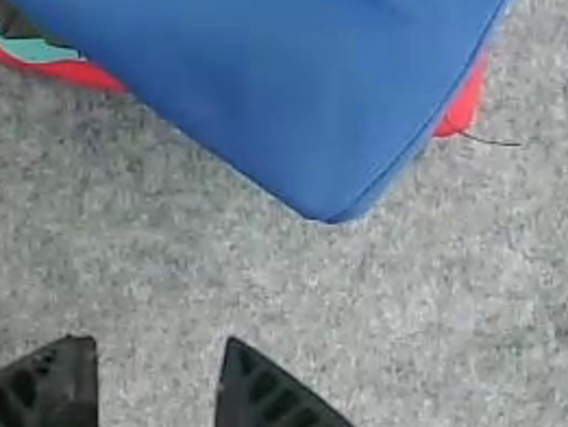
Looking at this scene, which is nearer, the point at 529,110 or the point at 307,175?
the point at 307,175

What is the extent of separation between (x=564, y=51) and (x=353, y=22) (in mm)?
144

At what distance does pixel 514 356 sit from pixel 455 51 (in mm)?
145

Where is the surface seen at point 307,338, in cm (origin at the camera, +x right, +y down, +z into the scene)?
(0.7, 3.8, 30.1)

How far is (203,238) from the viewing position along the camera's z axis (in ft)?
0.931

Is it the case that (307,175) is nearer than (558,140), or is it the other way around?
(307,175)

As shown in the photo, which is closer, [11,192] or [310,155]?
[310,155]

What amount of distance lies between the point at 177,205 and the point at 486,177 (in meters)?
0.106

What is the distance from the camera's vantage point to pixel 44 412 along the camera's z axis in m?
0.115

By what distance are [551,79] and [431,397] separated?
0.111 m

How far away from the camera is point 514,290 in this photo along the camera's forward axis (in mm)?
333

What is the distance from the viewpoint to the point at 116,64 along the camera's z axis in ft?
0.670

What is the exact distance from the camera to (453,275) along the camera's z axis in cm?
32.2

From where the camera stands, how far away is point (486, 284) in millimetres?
328

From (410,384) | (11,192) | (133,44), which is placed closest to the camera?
(133,44)

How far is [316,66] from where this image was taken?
0.213 m

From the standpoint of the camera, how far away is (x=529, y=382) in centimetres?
33.8

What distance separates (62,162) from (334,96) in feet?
0.286

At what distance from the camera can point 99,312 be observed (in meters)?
0.271

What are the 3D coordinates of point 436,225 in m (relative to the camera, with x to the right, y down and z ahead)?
(0.048, 0.004, 0.318)

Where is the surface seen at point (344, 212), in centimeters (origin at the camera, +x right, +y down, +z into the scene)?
(1.4, 0.0, 22.7)

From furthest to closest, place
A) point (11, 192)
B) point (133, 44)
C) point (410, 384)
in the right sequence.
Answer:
point (410, 384) → point (11, 192) → point (133, 44)

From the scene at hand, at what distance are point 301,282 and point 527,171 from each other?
0.088m
